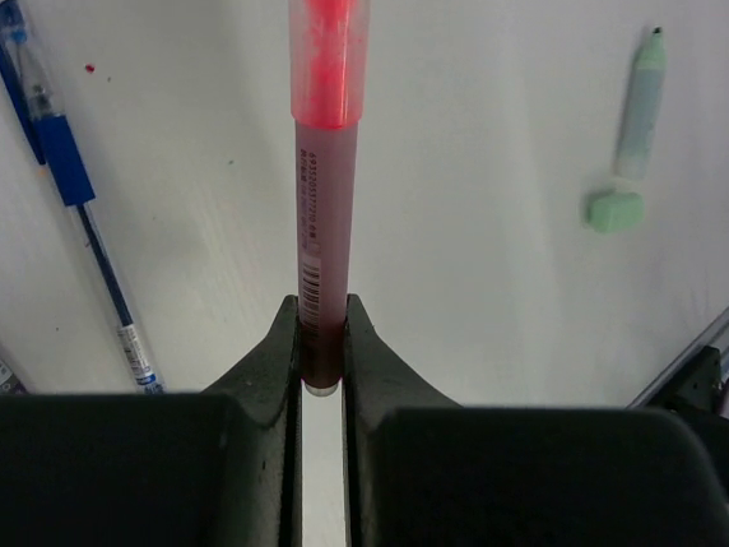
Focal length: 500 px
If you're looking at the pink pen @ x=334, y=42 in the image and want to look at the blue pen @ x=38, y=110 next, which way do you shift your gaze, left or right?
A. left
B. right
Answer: A
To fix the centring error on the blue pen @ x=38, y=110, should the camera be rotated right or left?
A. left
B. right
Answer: A
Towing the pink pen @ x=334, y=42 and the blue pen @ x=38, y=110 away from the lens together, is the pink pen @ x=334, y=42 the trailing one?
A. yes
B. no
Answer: A
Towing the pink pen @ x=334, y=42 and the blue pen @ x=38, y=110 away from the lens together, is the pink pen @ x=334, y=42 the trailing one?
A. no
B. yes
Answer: B
